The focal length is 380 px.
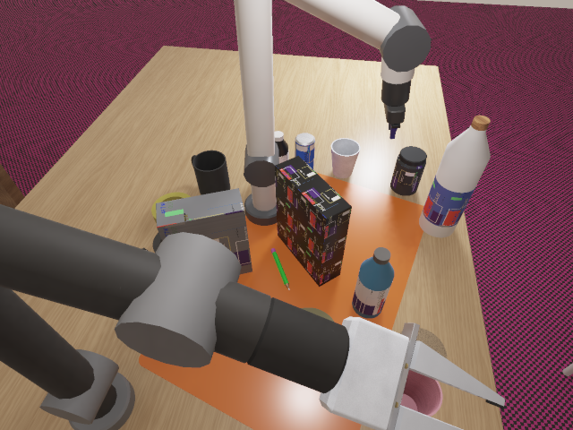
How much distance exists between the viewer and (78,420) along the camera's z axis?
58.6cm

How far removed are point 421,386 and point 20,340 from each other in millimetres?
598

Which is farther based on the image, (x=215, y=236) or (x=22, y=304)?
(x=215, y=236)

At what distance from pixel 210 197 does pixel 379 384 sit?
0.505 m

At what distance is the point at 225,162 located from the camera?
98.1cm

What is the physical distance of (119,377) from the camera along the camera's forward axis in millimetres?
682

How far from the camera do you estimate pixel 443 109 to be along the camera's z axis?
4.335 ft

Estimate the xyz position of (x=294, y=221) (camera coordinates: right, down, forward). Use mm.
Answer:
(16, 14, 812)

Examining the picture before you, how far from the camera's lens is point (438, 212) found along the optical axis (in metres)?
0.883

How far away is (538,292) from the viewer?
5.867 ft

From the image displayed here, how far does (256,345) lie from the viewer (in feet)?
1.013

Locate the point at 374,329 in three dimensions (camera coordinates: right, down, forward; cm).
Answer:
(8.0, 10.3, 34.1)

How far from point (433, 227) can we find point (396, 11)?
496mm

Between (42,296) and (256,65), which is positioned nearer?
(42,296)

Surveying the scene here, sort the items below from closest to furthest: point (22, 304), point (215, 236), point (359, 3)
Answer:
point (22, 304) < point (359, 3) < point (215, 236)

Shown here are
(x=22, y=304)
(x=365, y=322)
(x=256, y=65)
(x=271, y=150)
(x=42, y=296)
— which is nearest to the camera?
(x=42, y=296)

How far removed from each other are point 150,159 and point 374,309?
31.34 inches

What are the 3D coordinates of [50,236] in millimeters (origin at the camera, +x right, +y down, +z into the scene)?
(-184, 16, 294)

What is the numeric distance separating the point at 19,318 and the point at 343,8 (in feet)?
2.043

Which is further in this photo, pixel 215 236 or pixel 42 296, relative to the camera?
pixel 215 236

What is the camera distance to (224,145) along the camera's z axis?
119.5 centimetres

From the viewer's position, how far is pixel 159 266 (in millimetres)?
309

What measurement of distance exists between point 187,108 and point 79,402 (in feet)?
3.342
